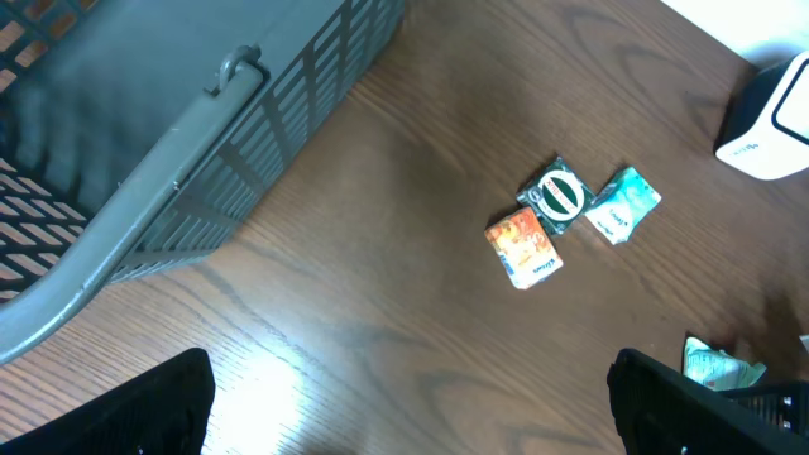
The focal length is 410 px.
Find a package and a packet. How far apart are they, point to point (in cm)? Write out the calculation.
Package: pixel (518, 238), depth: about 42.9 cm
Packet: pixel (627, 200), depth: about 45.1 cm
Offset across the image: about 13.4 cm
Depth offset = 45.1 - 42.9 = 2.2 cm
Straight-line distance = sqrt(offset across the image^2 + depth offset^2) = sqrt(13.4^2 + 2.2^2) = 13.6 cm
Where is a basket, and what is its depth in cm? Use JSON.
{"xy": [149, 119], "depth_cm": 41.4}
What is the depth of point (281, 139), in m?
0.315
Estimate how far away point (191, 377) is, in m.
0.089
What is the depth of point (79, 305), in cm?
15.9
